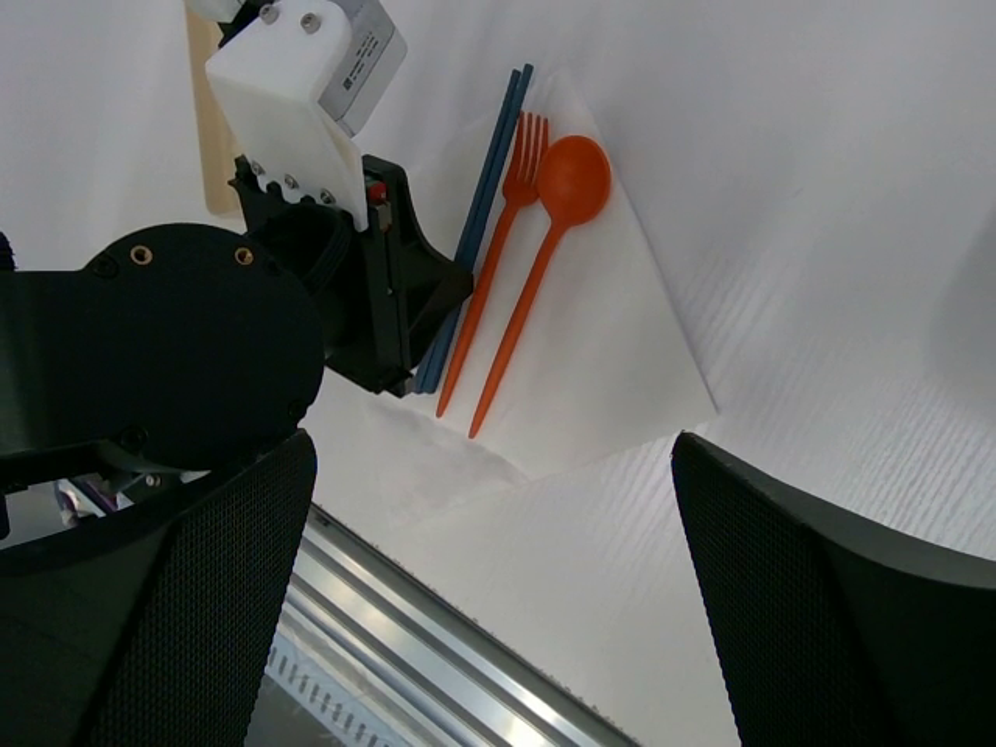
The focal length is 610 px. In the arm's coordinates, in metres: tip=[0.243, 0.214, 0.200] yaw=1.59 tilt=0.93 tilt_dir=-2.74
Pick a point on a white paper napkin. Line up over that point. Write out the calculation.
White paper napkin: at (603, 380)
Where the gripper would land: (652, 397)
Gap right in the image ≈ -0.026 m
Gap up in the image ≈ 0.008 m
Image right, in the arm's axes = (cos(yaw), sin(yaw)) = (cos(1.59), sin(1.59)) = (-0.019, 1.000)
Image up, in the arm's axes = (-sin(yaw), cos(yaw)) = (-1.000, -0.019)
Move = gap right * image right + gap up * image up = -0.026 * (-0.019, 1.000) + 0.008 * (-1.000, -0.019) = (-0.008, -0.026) m
New position = tip + move = (0.243, 0.214) + (-0.008, -0.026) = (0.235, 0.188) m
Distance to move = sqrt((-0.008)^2 + (-0.026)^2) = 0.027 m
Lined up before moving (within 0.02 m)? 0.027 >= 0.02, so no
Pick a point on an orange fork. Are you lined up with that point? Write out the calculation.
Orange fork: at (520, 193)
Where the gripper would land: (652, 397)
Gap right in the image ≈ -0.071 m
Gap up in the image ≈ 0.109 m
Image right, in the arm's axes = (cos(yaw), sin(yaw)) = (cos(1.59), sin(1.59)) = (-0.019, 1.000)
Image up, in the arm's axes = (-sin(yaw), cos(yaw)) = (-1.000, -0.019)
Move = gap right * image right + gap up * image up = -0.071 * (-0.019, 1.000) + 0.109 * (-1.000, -0.019) = (-0.108, -0.073) m
New position = tip + move = (0.243, 0.214) + (-0.108, -0.073) = (0.135, 0.141) m
Distance to move = sqrt((-0.108)^2 + (-0.073)^2) = 0.130 m
Lined up (within 0.02 m)? 0.130 >= 0.02, so no
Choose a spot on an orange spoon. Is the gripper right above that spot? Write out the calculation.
Orange spoon: at (576, 171)
Where the gripper would land: (652, 397)
Gap right in the image ≈ -0.036 m
Gap up in the image ≈ 0.115 m
Image right, in the arm's axes = (cos(yaw), sin(yaw)) = (cos(1.59), sin(1.59)) = (-0.019, 1.000)
Image up, in the arm's axes = (-sin(yaw), cos(yaw)) = (-1.000, -0.019)
Move = gap right * image right + gap up * image up = -0.036 * (-0.019, 1.000) + 0.115 * (-1.000, -0.019) = (-0.114, -0.038) m
New position = tip + move = (0.243, 0.214) + (-0.114, -0.038) = (0.129, 0.176) m
Distance to move = sqrt((-0.114)^2 + (-0.038)^2) = 0.120 m
Lined up (within 0.02 m)? 0.120 >= 0.02, so no
